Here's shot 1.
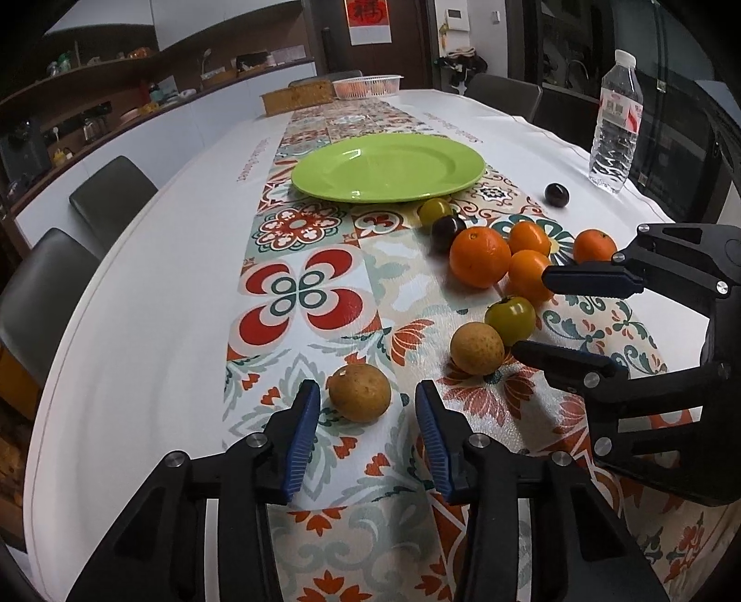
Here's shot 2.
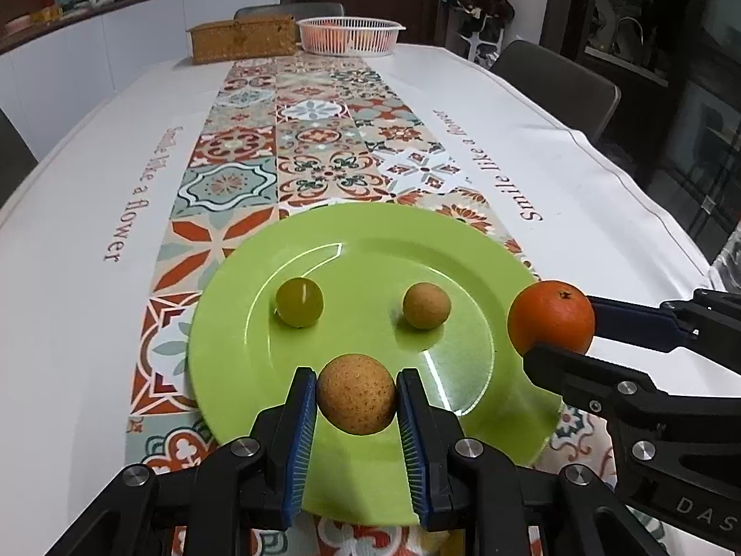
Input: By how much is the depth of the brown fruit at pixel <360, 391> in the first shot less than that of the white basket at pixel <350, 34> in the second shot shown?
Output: 58.9 centimeters
